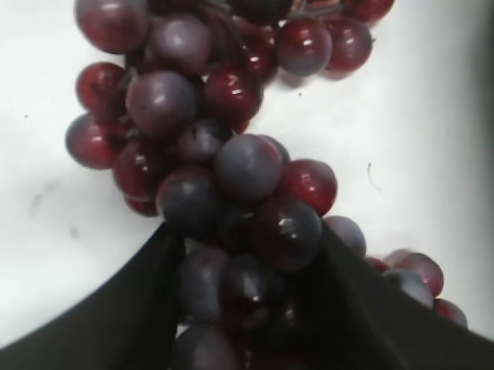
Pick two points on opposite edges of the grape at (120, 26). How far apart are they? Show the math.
Actual size: about 1.8 cm
Edges: (79, 26), (149, 26)
Apparent size = 149 - 79 = 70 px
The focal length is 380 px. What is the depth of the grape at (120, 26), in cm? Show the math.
Distance = focal length * actual size / apparent size = 380 * 1.8 / 70 = 9.8 cm
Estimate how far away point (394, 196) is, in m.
0.151
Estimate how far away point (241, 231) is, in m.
0.099
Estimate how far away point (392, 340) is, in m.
0.061
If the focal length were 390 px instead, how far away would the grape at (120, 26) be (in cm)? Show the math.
Distance = focal length * actual size / apparent size = 390 * 1.8 / 70 = 10.0 cm
